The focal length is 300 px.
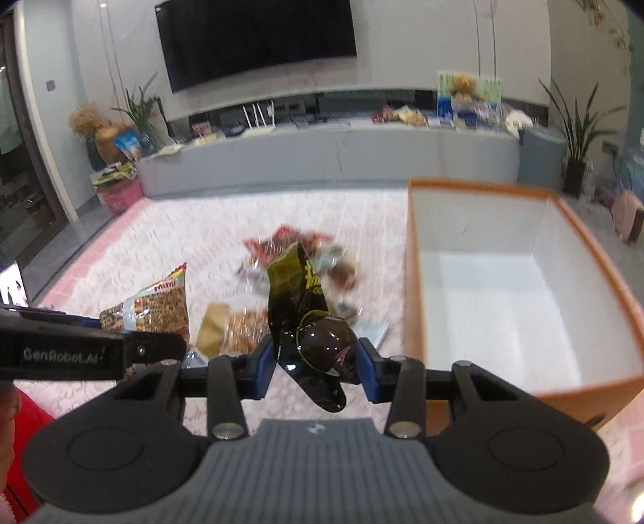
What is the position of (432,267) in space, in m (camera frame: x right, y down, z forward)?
(0.168, -0.006, 0.431)

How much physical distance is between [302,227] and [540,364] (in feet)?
1.512

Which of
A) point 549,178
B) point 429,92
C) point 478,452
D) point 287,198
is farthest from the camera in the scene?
point 429,92

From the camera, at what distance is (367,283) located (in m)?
0.432

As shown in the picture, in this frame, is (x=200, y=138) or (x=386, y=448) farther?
(x=200, y=138)

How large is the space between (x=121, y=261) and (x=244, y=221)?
1.034 ft

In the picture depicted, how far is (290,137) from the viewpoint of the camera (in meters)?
1.551

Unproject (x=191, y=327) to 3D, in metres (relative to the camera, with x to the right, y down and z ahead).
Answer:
(-0.189, 0.083, 0.411)

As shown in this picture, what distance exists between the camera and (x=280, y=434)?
0.193 feet

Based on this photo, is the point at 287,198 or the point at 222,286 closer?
the point at 222,286

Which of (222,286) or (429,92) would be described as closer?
(222,286)

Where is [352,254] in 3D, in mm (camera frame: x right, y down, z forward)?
(53, -27, 488)

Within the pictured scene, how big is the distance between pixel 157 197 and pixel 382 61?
5.887 ft

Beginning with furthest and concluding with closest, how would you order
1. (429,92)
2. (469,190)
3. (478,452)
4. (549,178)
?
(429,92)
(549,178)
(469,190)
(478,452)

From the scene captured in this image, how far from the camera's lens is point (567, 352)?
274 millimetres

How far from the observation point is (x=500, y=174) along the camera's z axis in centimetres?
137.1

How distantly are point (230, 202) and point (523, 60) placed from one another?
177.0 cm

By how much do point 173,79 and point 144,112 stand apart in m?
0.361

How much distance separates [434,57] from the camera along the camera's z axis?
126.6 cm

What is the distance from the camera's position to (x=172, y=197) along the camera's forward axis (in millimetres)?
1937

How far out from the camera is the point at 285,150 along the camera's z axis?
5.290 feet

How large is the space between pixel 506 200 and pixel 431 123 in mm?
1304

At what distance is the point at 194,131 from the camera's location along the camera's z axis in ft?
6.269
